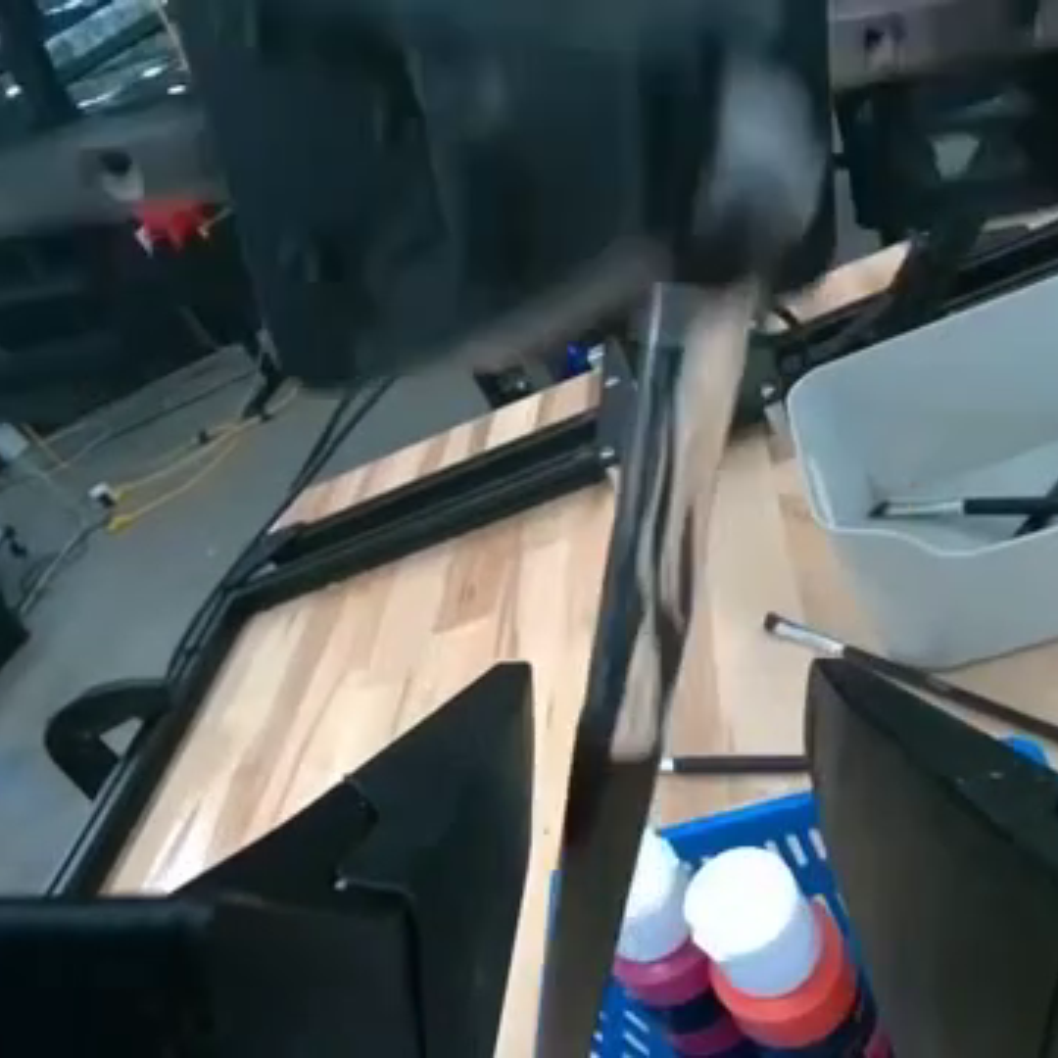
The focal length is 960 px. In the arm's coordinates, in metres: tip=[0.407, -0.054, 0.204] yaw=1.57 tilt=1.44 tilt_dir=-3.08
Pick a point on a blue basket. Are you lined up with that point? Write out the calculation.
Blue basket: pixel (777, 824)
Where the gripper would land if lowered vertically: (684, 704)
Error right in the image ≈ -0.023 m, ignoring height (the point only appears right of the landing spot because of the viewpoint)
Error up in the image ≈ 0.126 m, ignoring height (the point only appears below the landing spot because of the viewpoint)
Image right, in the arm's axes = (cos(yaw), sin(yaw)) = (cos(1.57), sin(1.57)) = (0.001, 1.000)
Image up, in the arm's axes = (-sin(yaw), cos(yaw)) = (-1.000, 0.001)
Move = error right · image right + error up · image up = -0.023 · (0.001, 1.000) + 0.126 · (-1.000, 0.001) = (-0.126, -0.023) m
Goal = tip + move = (0.407, -0.054) + (-0.126, -0.023) = (0.281, -0.077) m
Distance to move = √((-0.126)² + (-0.023)²) = 0.128 m
Lined up (within 0.02 m)? 0.128 ≥ 0.02, so no
